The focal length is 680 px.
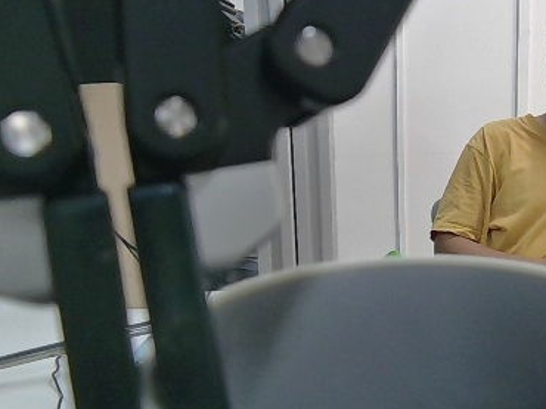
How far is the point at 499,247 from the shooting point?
1.451 meters

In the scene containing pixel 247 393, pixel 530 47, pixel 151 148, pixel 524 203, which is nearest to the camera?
pixel 151 148

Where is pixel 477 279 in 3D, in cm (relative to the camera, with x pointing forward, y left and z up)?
(14.2, -4.4, -1.6)

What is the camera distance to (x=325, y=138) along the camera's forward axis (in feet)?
1.708

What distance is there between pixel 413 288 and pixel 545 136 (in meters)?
1.480

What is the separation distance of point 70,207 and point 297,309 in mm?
63

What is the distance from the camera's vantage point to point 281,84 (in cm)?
9.3

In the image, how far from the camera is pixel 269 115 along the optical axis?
95 millimetres

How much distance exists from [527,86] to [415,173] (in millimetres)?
494

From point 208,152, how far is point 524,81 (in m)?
2.430

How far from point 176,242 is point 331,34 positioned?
3.4 cm

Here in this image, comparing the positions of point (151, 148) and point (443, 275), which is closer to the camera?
point (151, 148)

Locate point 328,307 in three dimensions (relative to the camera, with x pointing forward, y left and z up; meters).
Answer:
(0.145, -0.012, -0.022)

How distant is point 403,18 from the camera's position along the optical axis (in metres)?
0.097

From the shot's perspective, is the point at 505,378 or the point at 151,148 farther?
the point at 505,378

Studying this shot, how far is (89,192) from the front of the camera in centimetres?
9.4

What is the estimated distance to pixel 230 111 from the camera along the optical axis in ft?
0.304

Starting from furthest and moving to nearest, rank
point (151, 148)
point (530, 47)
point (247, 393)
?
1. point (530, 47)
2. point (247, 393)
3. point (151, 148)

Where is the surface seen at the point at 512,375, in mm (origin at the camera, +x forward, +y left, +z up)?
(137, -50, -36)

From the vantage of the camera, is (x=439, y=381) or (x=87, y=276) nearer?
(x=87, y=276)

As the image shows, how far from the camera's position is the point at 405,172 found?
242.1 centimetres

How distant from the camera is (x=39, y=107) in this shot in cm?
9.3

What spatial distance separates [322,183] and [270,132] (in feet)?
1.421
